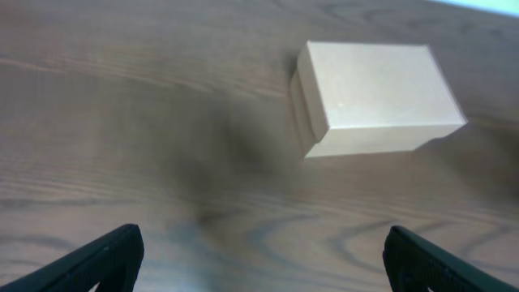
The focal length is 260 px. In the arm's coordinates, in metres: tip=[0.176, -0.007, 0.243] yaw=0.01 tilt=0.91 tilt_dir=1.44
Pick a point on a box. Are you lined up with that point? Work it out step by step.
Box: pixel (375, 105)
Going straight down, the gripper lands at: (224, 260)
Gap right in the image ≈ 0.169 m
Gap up in the image ≈ 0.173 m
Image right, in the arm's axes = (cos(yaw), sin(yaw)) = (cos(0.01), sin(0.01)) = (1.000, 0.010)
Image up, in the arm's axes = (-sin(yaw), cos(yaw)) = (-0.010, 1.000)
Move = gap right × image right + gap up × image up = 0.169 × (1.000, 0.010) + 0.173 × (-0.010, 1.000) = (0.167, 0.175) m
New position = tip + move = (0.176, -0.007) + (0.167, 0.175) = (0.343, 0.168) m
Distance to move = √(0.167² + 0.175²) = 0.242 m
Lined up (within 0.02 m)? 0.242 ≥ 0.02, so no
